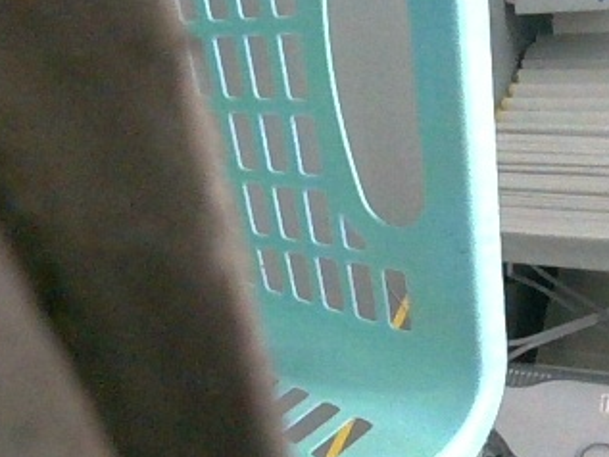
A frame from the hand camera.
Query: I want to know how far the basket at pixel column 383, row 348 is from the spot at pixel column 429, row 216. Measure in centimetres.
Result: roughly 6.0 cm
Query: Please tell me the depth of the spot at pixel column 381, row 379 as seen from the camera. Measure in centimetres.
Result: 28.6 cm, roughly.
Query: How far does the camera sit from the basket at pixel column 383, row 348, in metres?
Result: It's roughly 0.282 m from the lens.
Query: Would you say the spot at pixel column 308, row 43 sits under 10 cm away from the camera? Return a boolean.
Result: false
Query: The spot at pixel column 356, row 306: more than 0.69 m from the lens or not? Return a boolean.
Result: false
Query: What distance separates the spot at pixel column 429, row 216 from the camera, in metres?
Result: Close to 0.248 m.
